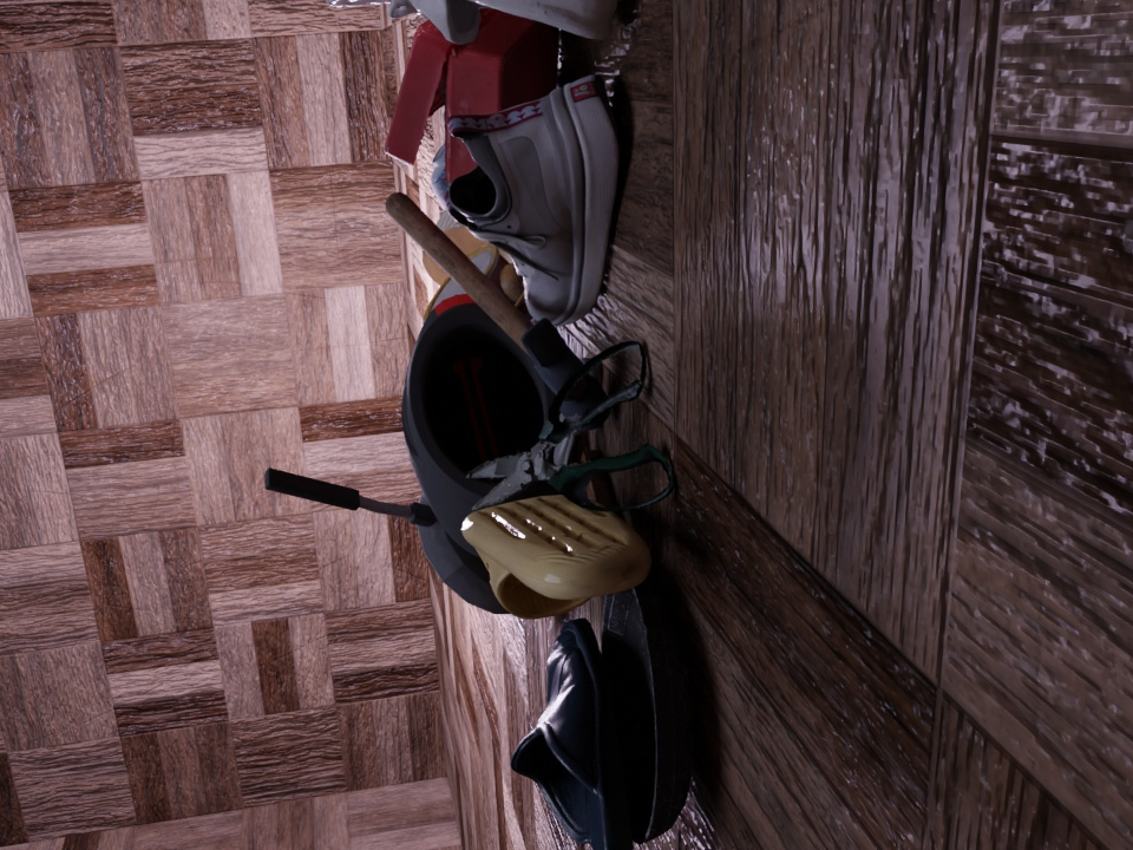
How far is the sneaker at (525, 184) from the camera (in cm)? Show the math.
Edge pixels: (558, 86), (557, 325)
Real size across the line of sight ≈ 19.5 cm
Size in the image = √((558 − 557)² + (325 − 86)²) = 239 px
Focal length ≈ 1080 px
Distance = focal length × real size / size in the image = 1080 × 19.5 / 239 = 88.1 cm
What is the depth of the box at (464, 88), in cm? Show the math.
Edge pixels: (496, 10), (448, 182)
Real size across the line of sight ≈ 15.2 cm
Size in the image = √((496 − 448)² + (182 − 10)²) = 179 px
Distance = focal length × real size / size in the image = 1080 × 15.2 / 179 = 91.7 cm
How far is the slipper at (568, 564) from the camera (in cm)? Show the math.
Edge pixels: (475, 551), (650, 551)
Real size across the line of sight ≈ 13.2 cm
Size in the image = 650 − 475 = 175 px
Distance = focal length × real size / size in the image = 1080 × 13.2 / 175 = 81.5 cm
